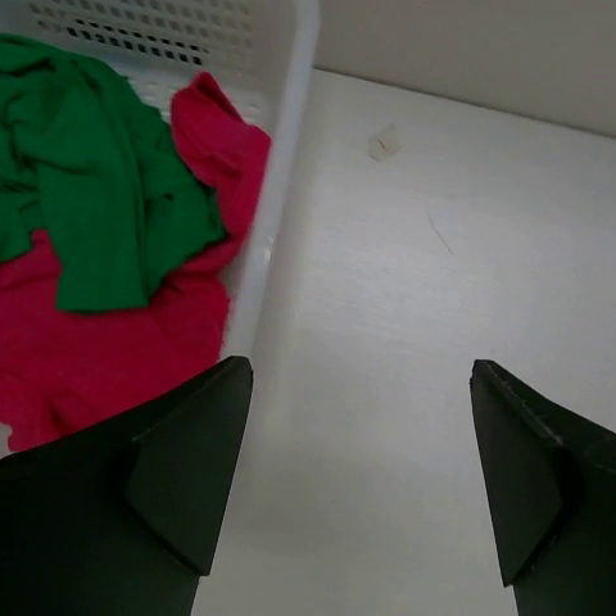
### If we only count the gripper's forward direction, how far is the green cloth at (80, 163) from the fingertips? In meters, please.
about 0.195 m

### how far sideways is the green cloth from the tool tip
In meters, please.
left 0.187 m

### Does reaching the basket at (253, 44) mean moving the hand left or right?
left

